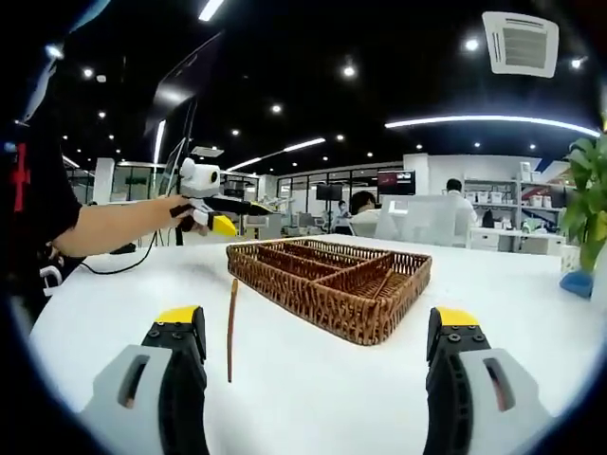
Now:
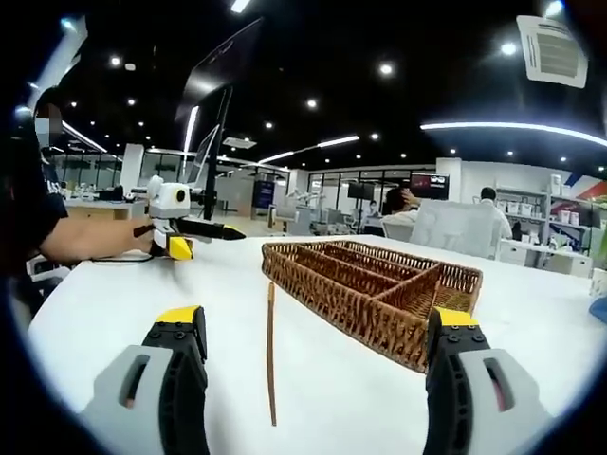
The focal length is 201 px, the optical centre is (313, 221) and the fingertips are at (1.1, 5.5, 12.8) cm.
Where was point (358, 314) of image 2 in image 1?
[301, 296]
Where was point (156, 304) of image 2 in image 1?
[142, 309]
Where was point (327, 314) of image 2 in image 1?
[280, 300]
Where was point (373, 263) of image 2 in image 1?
[328, 257]
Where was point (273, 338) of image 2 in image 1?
[234, 321]
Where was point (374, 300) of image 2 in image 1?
[312, 282]
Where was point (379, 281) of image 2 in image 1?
[327, 270]
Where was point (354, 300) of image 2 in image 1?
[296, 284]
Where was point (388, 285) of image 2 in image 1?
[334, 273]
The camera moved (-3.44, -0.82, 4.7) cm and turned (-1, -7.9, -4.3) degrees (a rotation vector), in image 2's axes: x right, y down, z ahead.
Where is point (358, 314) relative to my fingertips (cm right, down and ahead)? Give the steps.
Match in image 1: (301, 296)
Lens distortion: too large to triangulate
Depth by eye ~ 18.5 cm
Right of the camera ~ 4.5 cm
Down from the camera ~ 9.5 cm
From the fingertips = (right, down, depth) - fingertips = (4.5, 9.5, 18.5) - (1.1, 5.5, 12.8) = (3.4, 4.0, 5.7) cm
Would the fingertips close on that exact spot? no
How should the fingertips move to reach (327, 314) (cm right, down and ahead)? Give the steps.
Match in image 1: (280, 300)
Lens distortion: too large to triangulate
Depth by eye ~ 22.2 cm
Right of the camera ~ 1.7 cm
Down from the camera ~ 11.2 cm
From the fingertips = (right, down, depth) - fingertips = (1.7, 11.2, 22.2) - (1.1, 5.5, 12.8) = (0.6, 5.7, 9.4) cm
Would the fingertips close on that exact spot? no
